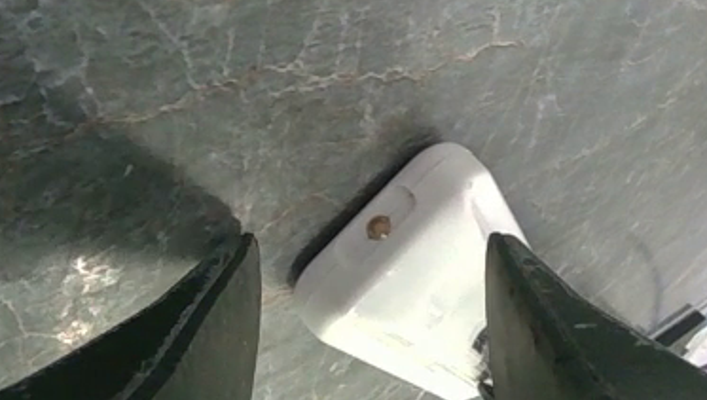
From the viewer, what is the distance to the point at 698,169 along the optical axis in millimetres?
355

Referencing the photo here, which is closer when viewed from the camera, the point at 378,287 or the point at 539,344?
the point at 539,344

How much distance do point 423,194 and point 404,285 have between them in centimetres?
1.9

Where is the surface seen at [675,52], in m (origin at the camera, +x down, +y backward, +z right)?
(-0.044, -0.238, 0.096)

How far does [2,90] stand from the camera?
0.096 m

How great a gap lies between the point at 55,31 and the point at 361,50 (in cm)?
5.5

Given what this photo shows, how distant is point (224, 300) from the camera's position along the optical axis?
0.112 metres

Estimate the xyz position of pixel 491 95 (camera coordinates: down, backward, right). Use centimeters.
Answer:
(-2.3, -17.8, 3.0)

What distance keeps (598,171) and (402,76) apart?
0.132 m

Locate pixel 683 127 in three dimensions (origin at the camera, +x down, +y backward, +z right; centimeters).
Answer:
(-2.7, -29.7, 12.2)

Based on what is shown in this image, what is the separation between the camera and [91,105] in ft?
0.349

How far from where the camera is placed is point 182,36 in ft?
0.357

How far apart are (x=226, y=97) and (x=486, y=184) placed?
68 millimetres

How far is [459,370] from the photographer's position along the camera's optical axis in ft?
0.700

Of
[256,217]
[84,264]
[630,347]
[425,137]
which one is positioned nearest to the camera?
[630,347]

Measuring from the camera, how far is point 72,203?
0.117 meters

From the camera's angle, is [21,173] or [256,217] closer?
[21,173]

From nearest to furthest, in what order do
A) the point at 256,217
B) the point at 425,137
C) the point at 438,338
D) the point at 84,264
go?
the point at 84,264, the point at 256,217, the point at 425,137, the point at 438,338

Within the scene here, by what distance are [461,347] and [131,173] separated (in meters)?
0.112

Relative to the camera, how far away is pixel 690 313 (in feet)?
2.141

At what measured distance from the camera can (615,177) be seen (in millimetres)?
279

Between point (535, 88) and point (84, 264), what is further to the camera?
point (535, 88)

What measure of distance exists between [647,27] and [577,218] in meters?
0.086
